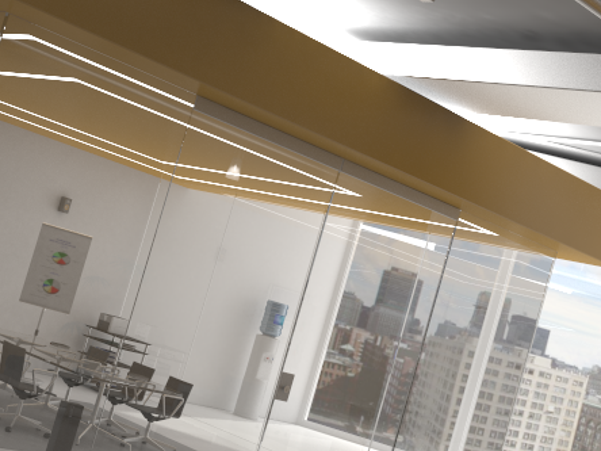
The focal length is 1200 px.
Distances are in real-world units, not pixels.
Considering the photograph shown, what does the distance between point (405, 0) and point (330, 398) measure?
3692 mm

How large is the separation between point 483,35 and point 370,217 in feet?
6.64

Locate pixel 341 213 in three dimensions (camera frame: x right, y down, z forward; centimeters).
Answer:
(37, -11, 1077)

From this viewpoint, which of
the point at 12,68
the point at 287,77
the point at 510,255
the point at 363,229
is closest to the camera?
the point at 12,68

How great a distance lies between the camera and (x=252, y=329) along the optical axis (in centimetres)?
1026

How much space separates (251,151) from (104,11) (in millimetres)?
2085

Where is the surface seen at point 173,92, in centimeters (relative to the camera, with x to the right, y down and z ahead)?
(-98, -103, 939)

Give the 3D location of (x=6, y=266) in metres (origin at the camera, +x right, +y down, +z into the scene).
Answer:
(-2.09, 0.29, 8.64)

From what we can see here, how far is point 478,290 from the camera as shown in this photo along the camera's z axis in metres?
12.2

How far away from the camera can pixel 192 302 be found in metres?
9.80

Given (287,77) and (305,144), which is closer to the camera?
(287,77)

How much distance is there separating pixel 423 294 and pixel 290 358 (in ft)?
5.68

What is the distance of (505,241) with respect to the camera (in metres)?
12.4

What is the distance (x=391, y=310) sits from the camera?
11.4m

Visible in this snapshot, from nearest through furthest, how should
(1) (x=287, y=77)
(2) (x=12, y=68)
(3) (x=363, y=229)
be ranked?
(2) (x=12, y=68)
(1) (x=287, y=77)
(3) (x=363, y=229)

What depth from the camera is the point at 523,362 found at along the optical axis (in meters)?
12.8

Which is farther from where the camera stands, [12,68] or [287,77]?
[287,77]

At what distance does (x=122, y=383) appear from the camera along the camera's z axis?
9451mm

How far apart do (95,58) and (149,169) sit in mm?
969

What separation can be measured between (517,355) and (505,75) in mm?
4251

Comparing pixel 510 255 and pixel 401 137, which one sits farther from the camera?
pixel 510 255

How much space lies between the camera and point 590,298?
791 inches

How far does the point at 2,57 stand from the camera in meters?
8.41
